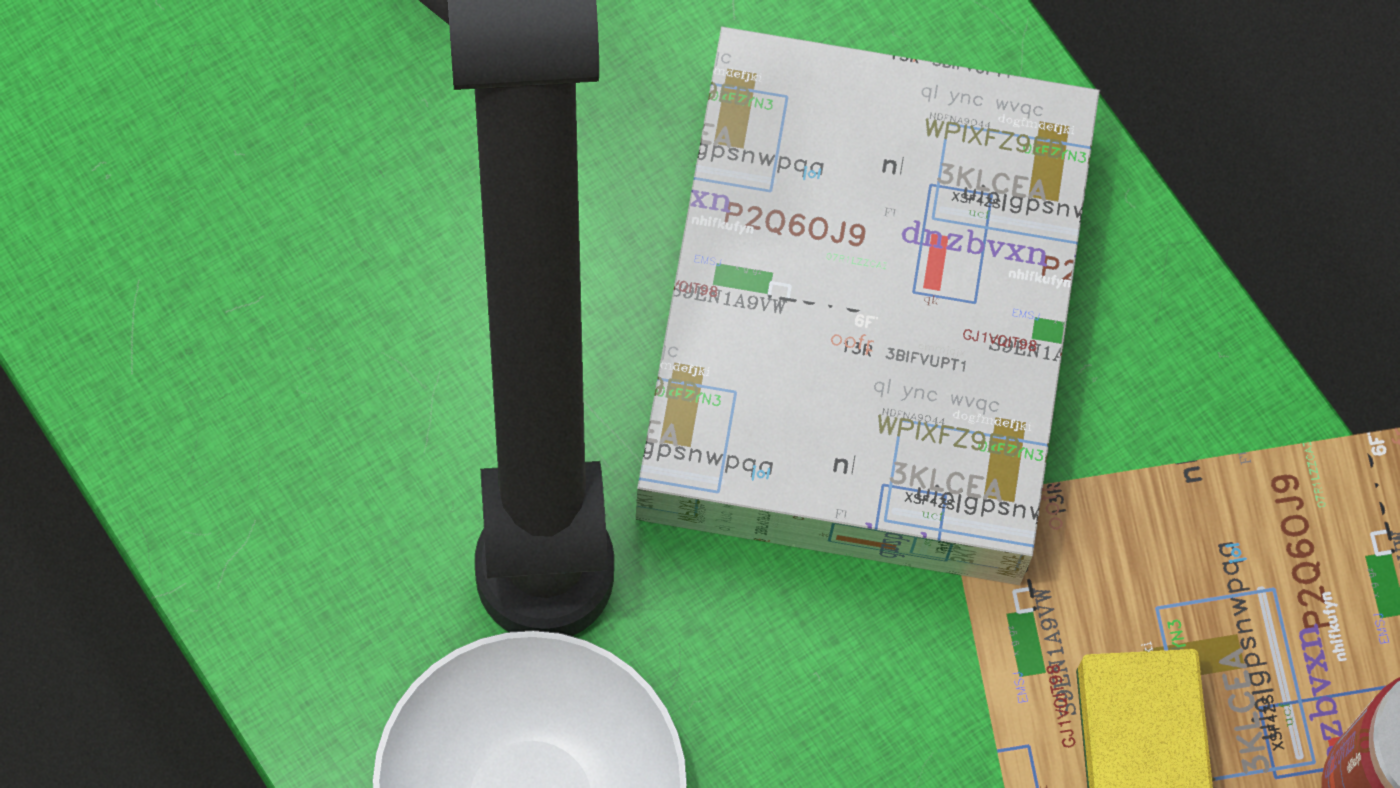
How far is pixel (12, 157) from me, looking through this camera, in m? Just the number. 1.98
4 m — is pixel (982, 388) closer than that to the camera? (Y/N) Y
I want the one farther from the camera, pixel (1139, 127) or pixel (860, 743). pixel (1139, 127)
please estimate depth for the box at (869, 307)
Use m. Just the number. 1.91
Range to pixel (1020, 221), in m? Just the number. 1.93
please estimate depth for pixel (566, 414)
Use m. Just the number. 1.71
